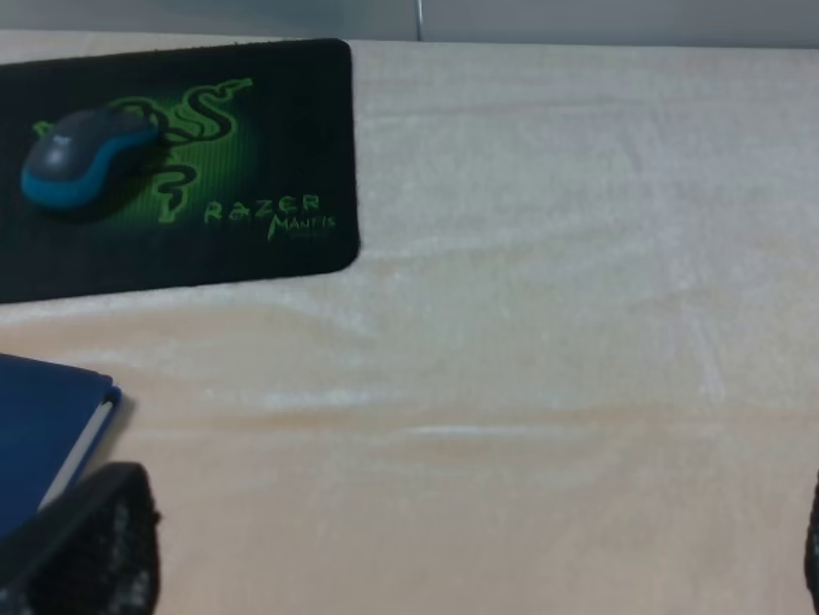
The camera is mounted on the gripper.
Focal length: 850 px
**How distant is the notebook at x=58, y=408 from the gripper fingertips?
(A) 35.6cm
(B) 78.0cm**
A

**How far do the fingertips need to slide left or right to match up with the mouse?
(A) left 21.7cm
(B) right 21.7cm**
A

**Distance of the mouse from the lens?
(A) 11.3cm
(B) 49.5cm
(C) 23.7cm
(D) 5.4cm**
B

